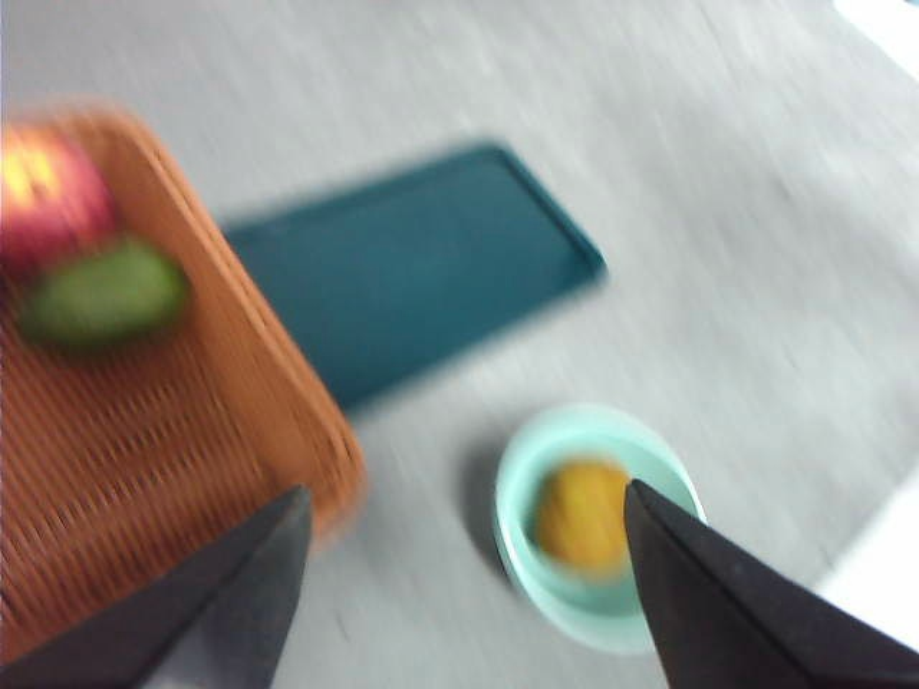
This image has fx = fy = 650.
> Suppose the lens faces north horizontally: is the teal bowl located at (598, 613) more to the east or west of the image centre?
east
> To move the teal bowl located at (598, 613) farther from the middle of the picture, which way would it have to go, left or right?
right
